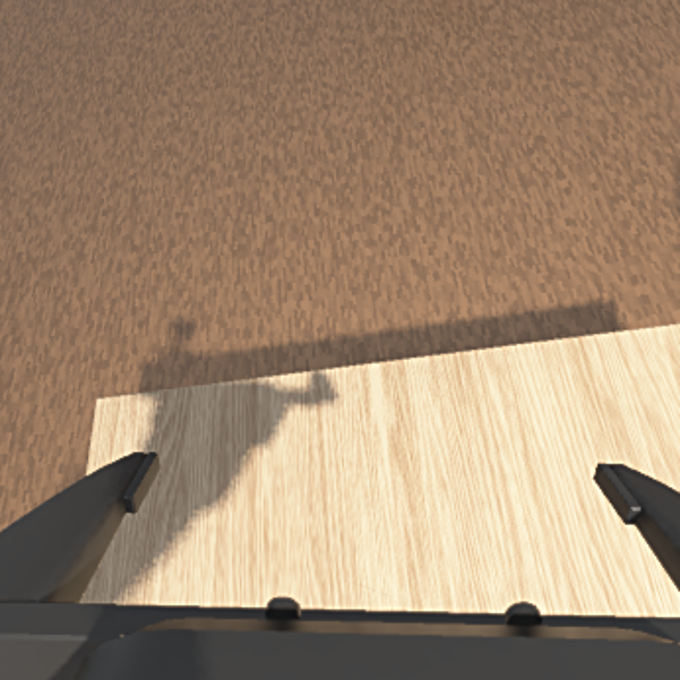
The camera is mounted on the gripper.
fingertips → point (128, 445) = 0.411 metres.
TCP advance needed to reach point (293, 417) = 0.284 metres.
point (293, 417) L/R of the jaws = Left.
